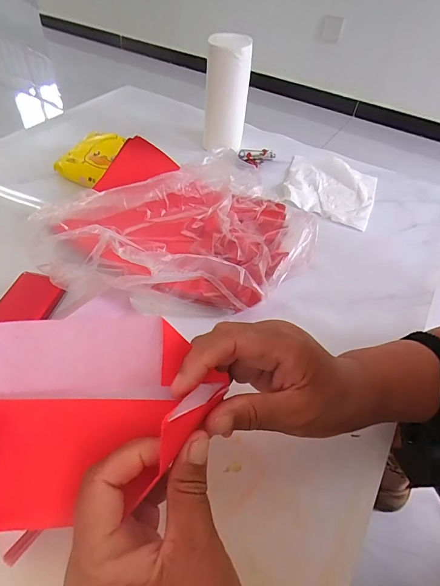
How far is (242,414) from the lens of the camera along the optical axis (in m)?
0.21

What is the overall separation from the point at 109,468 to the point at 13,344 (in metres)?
0.08

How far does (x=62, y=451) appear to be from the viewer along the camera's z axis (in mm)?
184

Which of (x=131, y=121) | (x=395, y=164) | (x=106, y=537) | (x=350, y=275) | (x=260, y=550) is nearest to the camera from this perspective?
(x=106, y=537)

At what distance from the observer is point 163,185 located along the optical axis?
14.74 inches

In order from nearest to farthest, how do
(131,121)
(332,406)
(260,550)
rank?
1. (332,406)
2. (260,550)
3. (131,121)

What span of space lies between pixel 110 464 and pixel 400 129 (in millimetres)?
1291

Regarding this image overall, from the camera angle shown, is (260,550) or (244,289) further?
(244,289)

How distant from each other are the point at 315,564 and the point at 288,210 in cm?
36.5

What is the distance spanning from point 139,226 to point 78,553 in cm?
28.4

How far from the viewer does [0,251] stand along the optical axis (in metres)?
0.40

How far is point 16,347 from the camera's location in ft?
0.61

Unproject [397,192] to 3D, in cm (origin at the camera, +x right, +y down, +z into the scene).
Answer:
(25.9, -14.6, 53.9)

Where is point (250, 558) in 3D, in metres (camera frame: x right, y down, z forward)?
(0.021, 0.186, 0.251)

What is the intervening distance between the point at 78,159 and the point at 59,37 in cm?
148.5

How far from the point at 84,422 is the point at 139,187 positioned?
0.843ft

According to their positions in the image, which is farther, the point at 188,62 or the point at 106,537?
the point at 188,62

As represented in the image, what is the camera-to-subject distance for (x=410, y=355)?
0.872ft

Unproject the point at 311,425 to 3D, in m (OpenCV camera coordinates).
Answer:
(0.053, 0.078, 0.214)

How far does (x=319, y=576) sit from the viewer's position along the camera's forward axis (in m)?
0.25

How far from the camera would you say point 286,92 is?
3.984ft

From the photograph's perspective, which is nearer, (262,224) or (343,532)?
(343,532)

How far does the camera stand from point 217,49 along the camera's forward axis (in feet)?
1.57
